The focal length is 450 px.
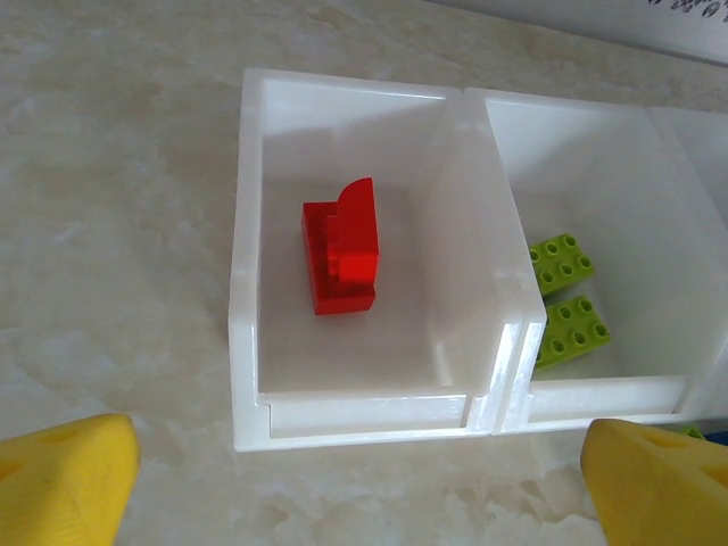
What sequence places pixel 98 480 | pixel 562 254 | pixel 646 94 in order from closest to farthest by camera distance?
pixel 98 480, pixel 562 254, pixel 646 94

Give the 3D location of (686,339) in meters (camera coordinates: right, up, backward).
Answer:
(0.175, -0.033, -0.234)

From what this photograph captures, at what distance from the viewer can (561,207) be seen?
327mm

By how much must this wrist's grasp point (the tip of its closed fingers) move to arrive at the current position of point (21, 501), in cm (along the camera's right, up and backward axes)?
(-4.9, 0.2, 3.0)

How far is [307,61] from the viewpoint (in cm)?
35.7

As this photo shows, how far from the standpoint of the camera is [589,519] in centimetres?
23.1

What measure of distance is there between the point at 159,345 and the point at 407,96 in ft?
0.616

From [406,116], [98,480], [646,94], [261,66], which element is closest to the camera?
[98,480]

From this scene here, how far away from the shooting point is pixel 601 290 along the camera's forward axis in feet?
0.971

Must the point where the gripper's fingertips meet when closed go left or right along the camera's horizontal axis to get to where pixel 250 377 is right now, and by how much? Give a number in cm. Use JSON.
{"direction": "left", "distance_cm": 4.3}

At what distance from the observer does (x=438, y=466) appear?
0.757 feet

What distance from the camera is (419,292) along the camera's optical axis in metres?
0.274

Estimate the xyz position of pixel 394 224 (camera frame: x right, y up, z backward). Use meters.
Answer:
(0.025, 0.034, -0.294)

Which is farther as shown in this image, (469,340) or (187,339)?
(187,339)

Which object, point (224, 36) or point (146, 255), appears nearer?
point (146, 255)

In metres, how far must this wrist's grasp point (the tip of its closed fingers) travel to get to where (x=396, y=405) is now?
0.110

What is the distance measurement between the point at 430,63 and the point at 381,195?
161mm

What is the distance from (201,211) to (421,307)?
0.483 ft

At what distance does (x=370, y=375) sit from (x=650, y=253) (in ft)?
0.585

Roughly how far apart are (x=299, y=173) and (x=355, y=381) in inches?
5.42

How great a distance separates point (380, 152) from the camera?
0.279 meters

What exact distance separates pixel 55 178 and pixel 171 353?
5.36 inches

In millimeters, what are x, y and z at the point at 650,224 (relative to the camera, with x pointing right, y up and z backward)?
(172, 30, -259)

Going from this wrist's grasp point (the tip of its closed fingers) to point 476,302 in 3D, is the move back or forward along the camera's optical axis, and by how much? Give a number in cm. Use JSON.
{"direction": "forward", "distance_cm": 11.8}

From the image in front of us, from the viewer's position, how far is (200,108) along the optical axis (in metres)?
0.315

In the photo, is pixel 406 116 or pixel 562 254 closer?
pixel 406 116

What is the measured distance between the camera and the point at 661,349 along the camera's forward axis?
0.250 meters
